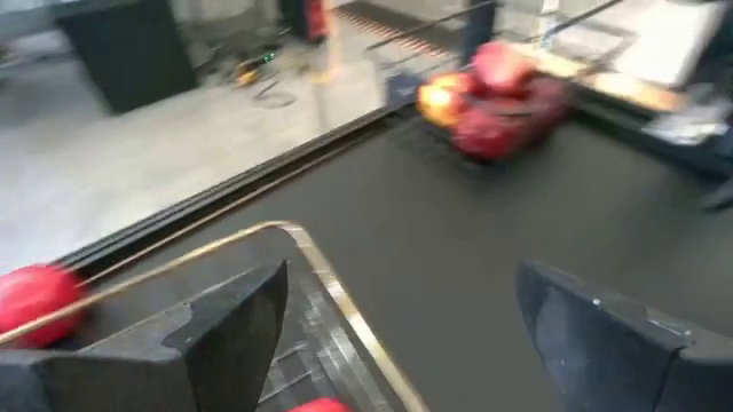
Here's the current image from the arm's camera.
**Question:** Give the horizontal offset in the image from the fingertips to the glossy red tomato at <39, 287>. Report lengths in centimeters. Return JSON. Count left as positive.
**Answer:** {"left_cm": 28.8}

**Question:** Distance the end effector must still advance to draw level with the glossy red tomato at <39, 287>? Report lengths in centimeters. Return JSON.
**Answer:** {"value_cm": 17.0}

